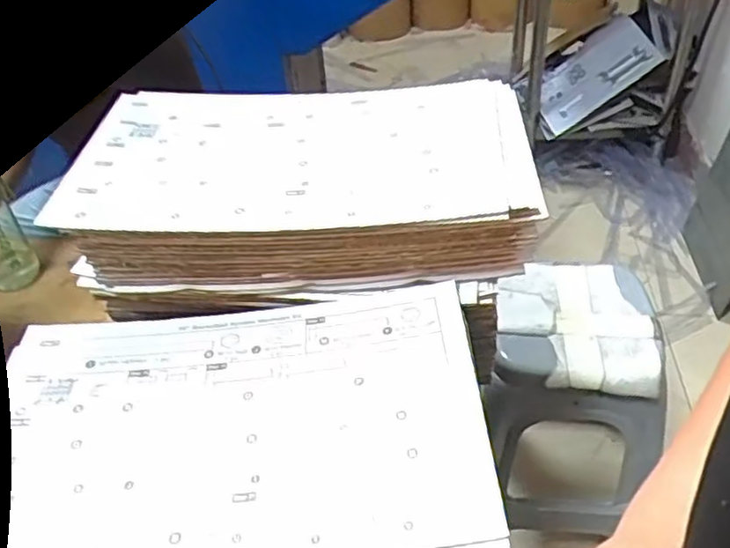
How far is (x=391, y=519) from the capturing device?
1.465ft

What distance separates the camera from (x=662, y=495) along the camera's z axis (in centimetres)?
28.2

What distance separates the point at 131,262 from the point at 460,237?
0.30 m

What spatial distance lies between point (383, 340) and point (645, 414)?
27.68 inches

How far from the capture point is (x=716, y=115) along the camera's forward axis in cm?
220.3

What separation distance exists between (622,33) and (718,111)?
414mm

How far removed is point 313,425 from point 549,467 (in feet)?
3.55

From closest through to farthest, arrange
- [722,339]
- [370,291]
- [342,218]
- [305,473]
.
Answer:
1. [305,473]
2. [342,218]
3. [370,291]
4. [722,339]

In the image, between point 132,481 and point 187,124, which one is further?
point 187,124

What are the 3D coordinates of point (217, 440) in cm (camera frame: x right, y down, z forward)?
(-11.6, 13.1, 51.7)

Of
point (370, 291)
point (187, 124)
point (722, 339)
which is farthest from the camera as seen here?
point (722, 339)

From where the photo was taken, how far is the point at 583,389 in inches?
41.58

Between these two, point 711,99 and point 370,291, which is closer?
point 370,291

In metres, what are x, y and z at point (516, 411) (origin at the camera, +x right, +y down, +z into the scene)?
(0.252, 0.228, 1.096)

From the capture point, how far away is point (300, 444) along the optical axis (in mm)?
503

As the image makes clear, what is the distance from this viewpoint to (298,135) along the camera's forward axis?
665 mm

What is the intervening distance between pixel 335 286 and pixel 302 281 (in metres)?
0.03

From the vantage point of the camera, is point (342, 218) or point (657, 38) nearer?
point (342, 218)

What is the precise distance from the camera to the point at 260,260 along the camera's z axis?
1.980 ft

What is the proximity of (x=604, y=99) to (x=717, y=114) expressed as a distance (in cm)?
38.5

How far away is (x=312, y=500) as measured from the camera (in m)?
0.46

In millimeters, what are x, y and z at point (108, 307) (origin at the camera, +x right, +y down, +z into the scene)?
(-260, 34, 666)

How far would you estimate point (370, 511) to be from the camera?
453 mm
